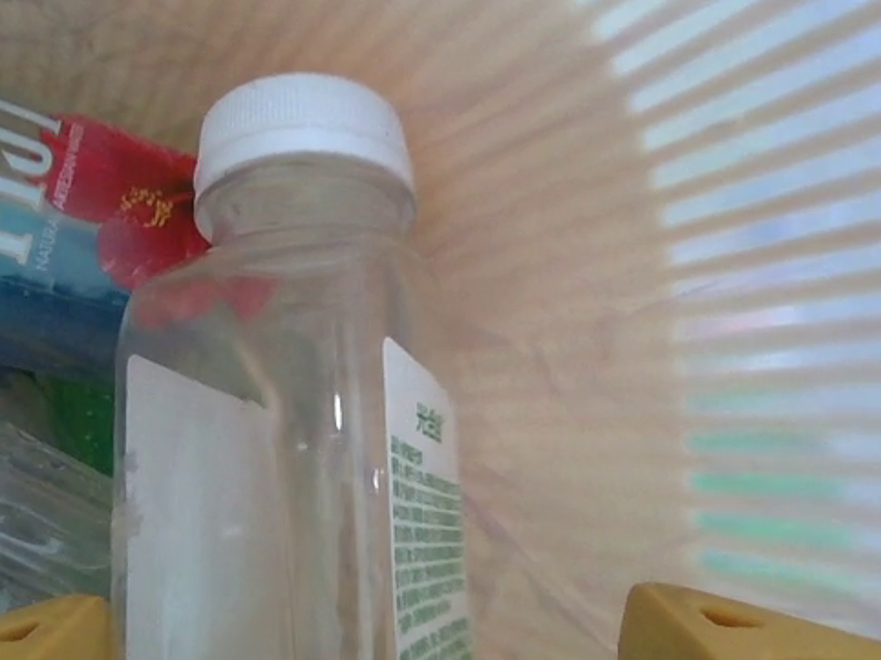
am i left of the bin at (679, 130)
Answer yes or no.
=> yes
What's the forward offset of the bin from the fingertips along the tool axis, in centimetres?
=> 3.1 cm
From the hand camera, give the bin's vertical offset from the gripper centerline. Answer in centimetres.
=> 5.8 cm up
